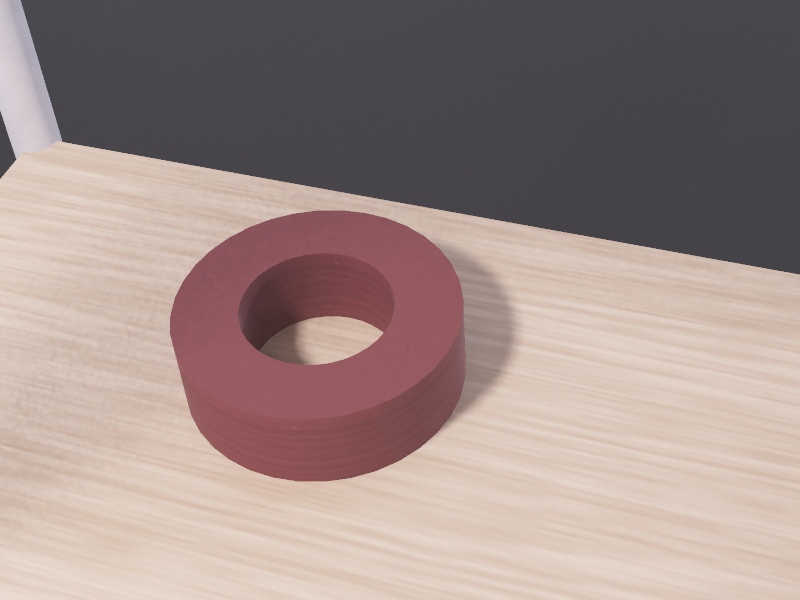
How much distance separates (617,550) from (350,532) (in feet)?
0.17

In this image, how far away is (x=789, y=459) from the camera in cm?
26.6

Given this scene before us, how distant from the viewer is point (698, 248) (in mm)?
767

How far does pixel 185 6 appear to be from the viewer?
978 millimetres

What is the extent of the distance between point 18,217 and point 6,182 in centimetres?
1.5

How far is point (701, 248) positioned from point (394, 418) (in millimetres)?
536

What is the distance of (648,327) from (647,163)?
1.790ft

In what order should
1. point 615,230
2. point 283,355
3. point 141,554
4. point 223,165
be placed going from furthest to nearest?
point 223,165
point 615,230
point 283,355
point 141,554

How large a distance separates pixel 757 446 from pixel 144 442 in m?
0.12

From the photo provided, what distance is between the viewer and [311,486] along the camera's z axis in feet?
0.88

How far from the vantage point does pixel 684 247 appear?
0.77 metres

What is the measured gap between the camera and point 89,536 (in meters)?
0.26

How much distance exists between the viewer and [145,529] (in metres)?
0.26

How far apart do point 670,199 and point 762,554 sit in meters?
0.56

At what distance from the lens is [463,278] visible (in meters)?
0.31

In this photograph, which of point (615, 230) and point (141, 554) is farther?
point (615, 230)

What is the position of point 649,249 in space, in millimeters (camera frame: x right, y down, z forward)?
(57, -12, 310)

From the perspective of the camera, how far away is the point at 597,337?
29.2cm

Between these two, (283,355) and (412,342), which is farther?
(283,355)

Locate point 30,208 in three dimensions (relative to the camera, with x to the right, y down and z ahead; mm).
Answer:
(-91, -22, 334)

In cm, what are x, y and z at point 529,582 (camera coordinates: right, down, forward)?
(2.4, 5.2, 24.9)

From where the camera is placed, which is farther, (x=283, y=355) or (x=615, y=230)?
(x=615, y=230)

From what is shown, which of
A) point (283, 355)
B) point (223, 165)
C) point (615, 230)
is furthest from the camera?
point (223, 165)
